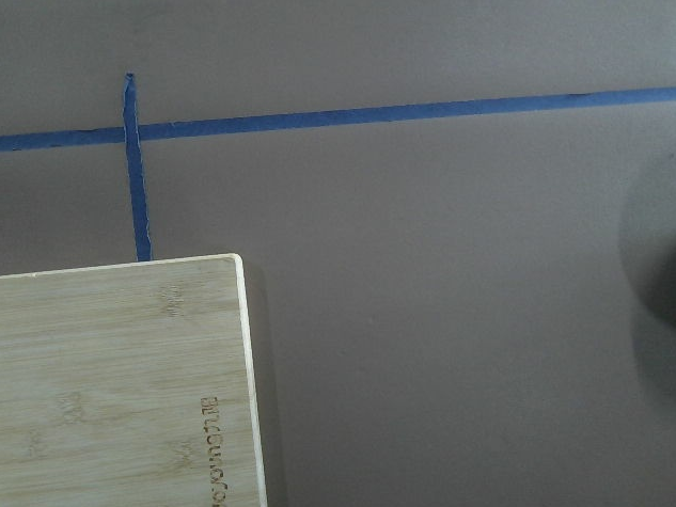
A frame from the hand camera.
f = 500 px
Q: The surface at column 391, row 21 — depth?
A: 33.6 cm
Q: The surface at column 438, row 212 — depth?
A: 33.6 cm
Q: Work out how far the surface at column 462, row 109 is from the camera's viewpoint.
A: 33.9 cm
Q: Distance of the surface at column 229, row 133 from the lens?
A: 32.3 cm
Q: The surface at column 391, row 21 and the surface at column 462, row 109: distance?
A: 7.6 cm
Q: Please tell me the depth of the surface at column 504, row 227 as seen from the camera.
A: 34.1 cm
